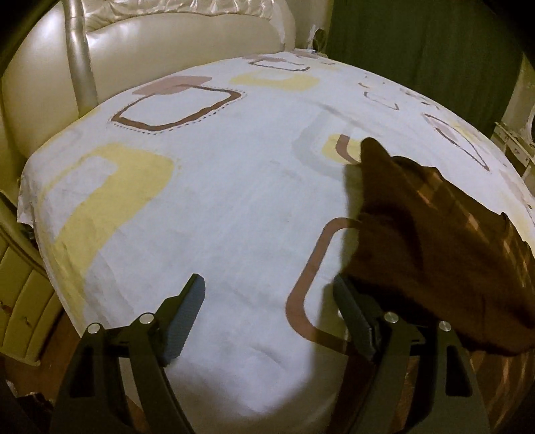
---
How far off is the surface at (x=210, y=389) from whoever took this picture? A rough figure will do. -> About 0.08 meters.
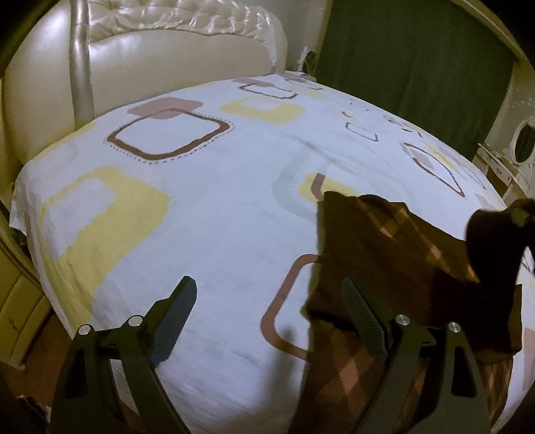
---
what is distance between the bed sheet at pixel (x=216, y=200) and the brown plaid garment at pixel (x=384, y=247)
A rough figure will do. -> About 0.20 meters.
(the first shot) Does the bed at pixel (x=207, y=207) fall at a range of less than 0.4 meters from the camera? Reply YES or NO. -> YES.
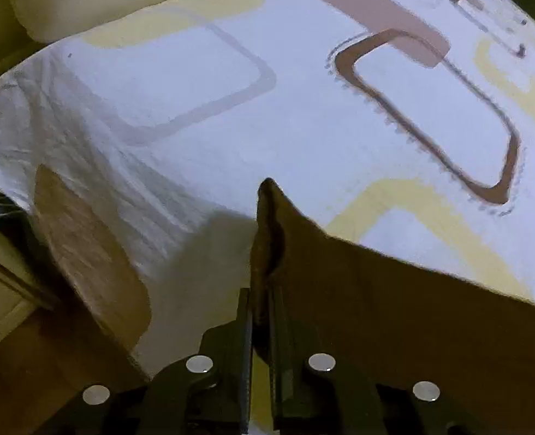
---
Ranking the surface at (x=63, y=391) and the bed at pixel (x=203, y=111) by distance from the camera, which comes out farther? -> The surface at (x=63, y=391).
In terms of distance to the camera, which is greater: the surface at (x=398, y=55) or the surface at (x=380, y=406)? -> The surface at (x=398, y=55).
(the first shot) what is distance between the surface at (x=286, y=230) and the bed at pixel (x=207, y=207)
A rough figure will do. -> About 0.06 meters.
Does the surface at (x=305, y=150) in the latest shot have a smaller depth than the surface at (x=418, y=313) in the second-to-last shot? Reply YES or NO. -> NO.
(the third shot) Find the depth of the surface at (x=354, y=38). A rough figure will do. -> About 0.33 meters.
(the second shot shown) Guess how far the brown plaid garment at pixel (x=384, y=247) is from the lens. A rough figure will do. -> About 0.20 meters.
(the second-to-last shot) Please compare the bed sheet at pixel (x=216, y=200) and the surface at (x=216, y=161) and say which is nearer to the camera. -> The bed sheet at pixel (x=216, y=200).
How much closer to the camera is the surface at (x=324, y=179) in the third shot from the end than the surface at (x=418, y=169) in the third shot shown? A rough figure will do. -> 0.07 meters.
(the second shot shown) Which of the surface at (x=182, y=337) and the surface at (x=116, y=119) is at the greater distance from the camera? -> The surface at (x=116, y=119).
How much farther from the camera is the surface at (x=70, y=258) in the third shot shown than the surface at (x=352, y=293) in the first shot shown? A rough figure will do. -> 0.17 meters.
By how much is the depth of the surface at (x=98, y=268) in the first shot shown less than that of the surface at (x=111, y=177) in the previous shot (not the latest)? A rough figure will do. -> 0.12 meters.
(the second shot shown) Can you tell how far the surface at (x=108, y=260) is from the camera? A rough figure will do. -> About 0.15 meters.
